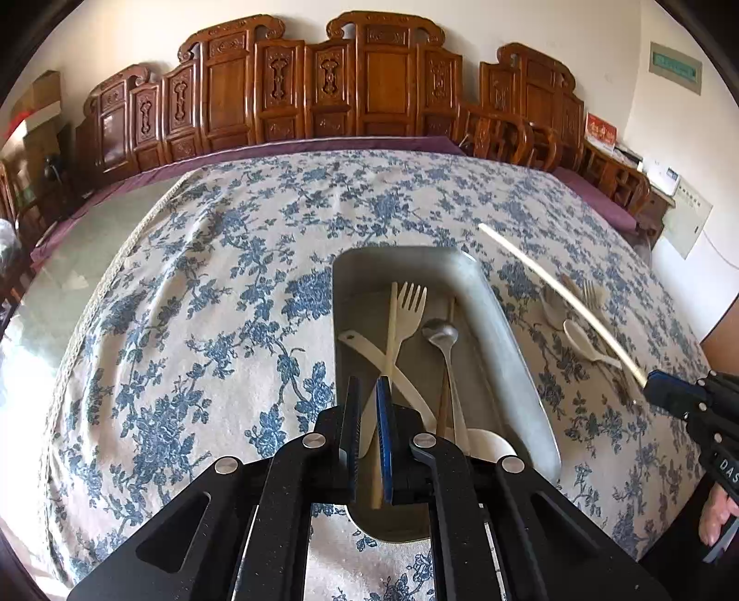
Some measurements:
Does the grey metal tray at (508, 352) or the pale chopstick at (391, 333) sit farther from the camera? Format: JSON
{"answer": "pale chopstick"}
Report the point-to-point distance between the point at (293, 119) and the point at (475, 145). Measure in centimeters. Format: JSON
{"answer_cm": 76.9}
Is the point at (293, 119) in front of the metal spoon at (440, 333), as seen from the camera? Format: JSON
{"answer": false}
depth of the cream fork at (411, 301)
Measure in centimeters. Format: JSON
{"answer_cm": 24.5}
